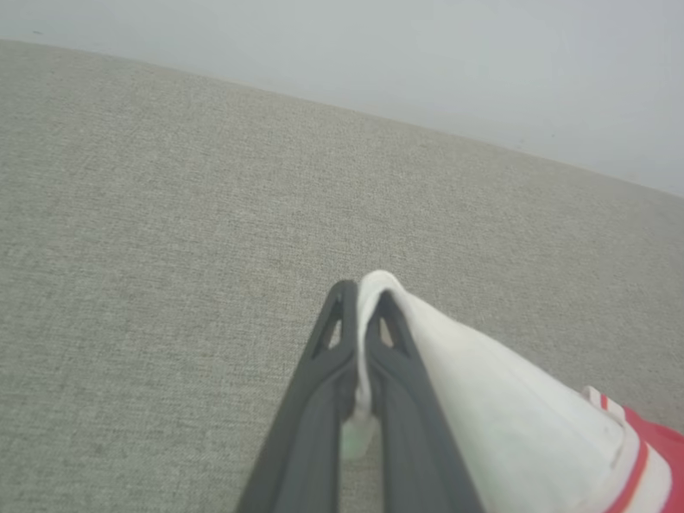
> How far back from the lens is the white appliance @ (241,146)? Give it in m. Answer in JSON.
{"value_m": null}
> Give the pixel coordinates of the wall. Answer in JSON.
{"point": [516, 52]}
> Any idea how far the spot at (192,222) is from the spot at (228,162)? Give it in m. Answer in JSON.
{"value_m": 0.065}
